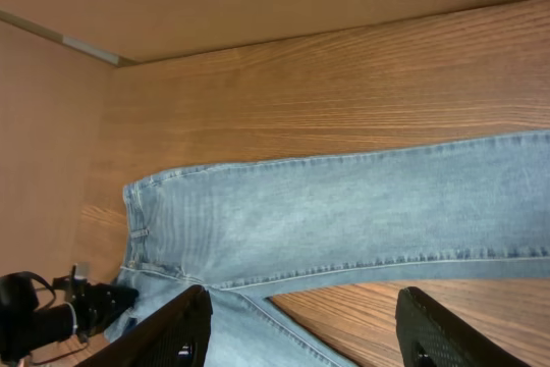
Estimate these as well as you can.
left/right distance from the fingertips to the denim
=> 8.8 inches to the right.
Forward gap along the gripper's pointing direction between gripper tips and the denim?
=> 10.3 inches forward.
